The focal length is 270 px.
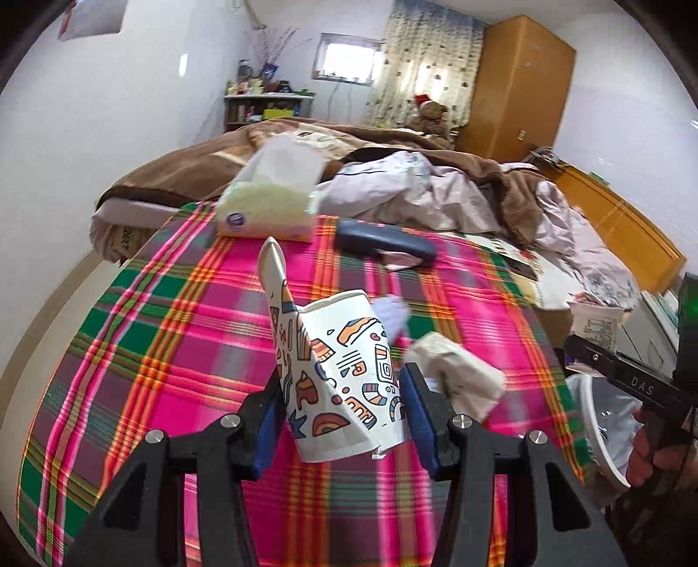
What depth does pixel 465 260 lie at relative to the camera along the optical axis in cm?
39.5

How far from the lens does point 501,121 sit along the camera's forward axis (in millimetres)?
1357

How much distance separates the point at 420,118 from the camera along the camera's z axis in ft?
6.562

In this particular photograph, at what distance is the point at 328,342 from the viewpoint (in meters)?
0.106

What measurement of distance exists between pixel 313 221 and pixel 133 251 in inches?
19.83

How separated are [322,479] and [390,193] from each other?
0.578m

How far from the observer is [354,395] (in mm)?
91

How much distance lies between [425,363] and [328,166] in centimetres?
49.4

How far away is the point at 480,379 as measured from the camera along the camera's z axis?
0.641 ft

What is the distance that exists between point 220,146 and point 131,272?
0.633 m

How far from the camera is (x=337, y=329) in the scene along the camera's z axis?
0.365 ft

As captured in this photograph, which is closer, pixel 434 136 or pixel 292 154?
pixel 292 154

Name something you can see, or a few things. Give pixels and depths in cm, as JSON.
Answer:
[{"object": "plaid table cloth", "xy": [183, 349], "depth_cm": 20.2}, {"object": "crushed patterned paper cup", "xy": [336, 375], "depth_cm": 9.5}]

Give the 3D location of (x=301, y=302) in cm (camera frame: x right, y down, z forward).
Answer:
(-4.4, 0.2, 27.2)

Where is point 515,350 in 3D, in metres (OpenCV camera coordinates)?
(0.205, 0.060, 0.272)

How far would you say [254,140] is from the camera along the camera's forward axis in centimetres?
76.3

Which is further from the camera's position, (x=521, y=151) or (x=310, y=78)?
(x=310, y=78)

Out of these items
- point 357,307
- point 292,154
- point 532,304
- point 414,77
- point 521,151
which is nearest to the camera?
point 357,307
